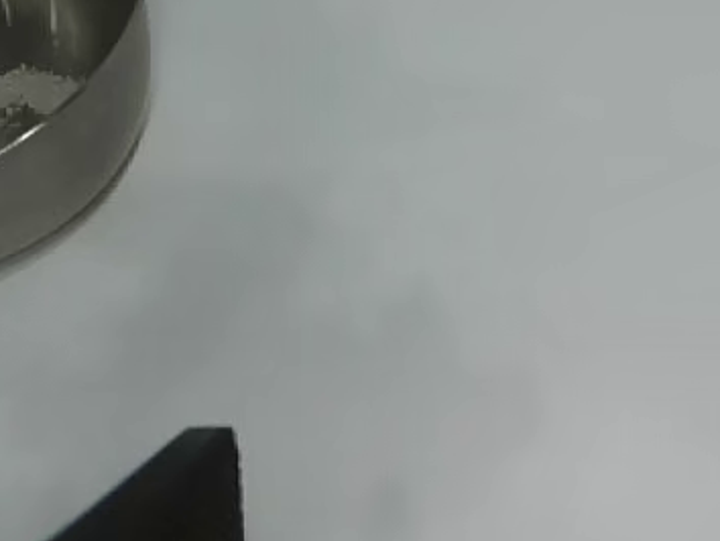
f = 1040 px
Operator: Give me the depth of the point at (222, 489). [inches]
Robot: 4.5 inches
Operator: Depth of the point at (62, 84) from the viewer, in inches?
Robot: 17.2 inches
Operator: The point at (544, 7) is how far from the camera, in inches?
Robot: 17.7 inches
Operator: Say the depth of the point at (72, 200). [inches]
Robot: 14.3 inches
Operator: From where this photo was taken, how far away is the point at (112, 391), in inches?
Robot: 13.4 inches
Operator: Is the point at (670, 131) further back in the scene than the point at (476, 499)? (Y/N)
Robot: Y
